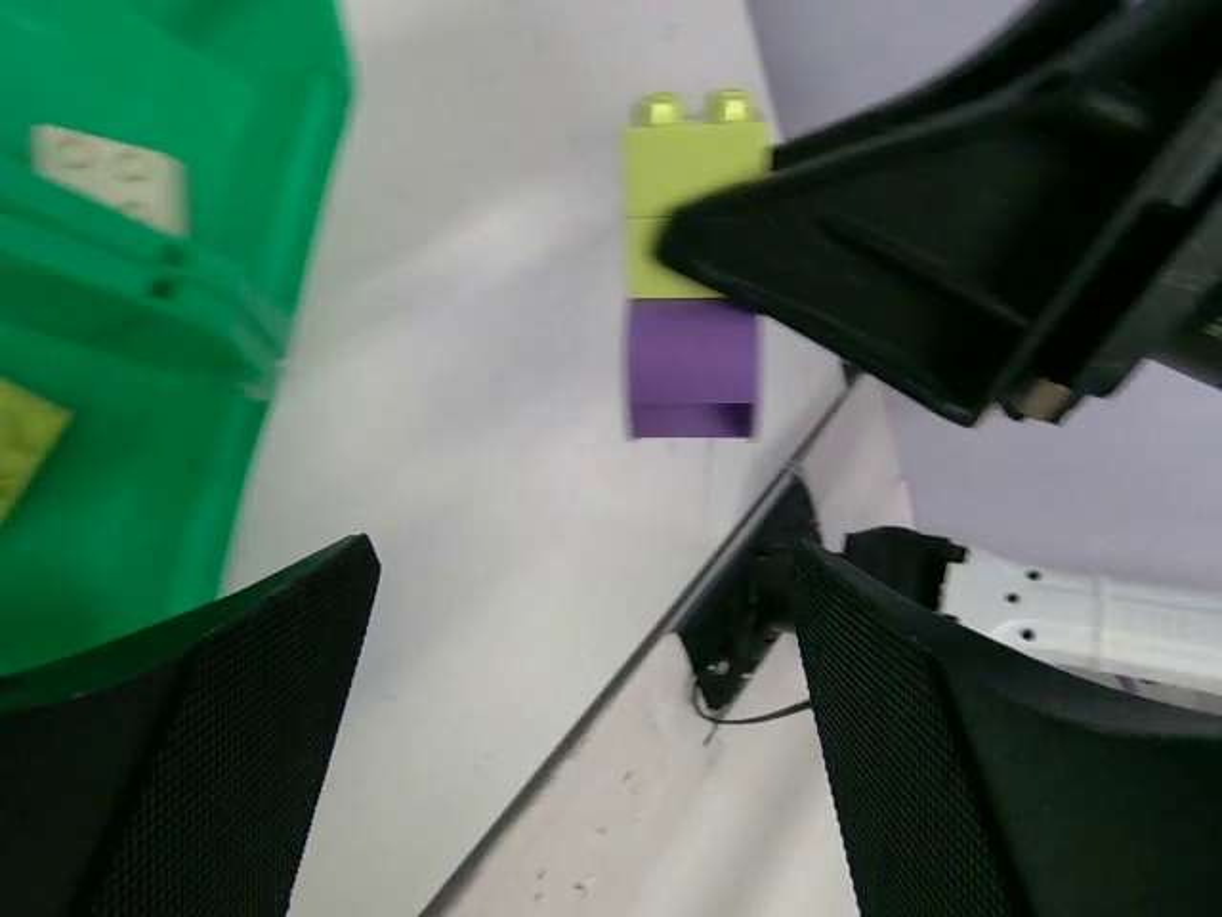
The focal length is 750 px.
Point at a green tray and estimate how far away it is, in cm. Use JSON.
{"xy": [149, 333], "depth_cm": 22.7}
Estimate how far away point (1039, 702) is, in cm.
7.2
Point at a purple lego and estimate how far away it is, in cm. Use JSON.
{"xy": [694, 348], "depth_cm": 17.6}
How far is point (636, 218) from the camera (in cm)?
17.1
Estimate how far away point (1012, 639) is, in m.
0.432
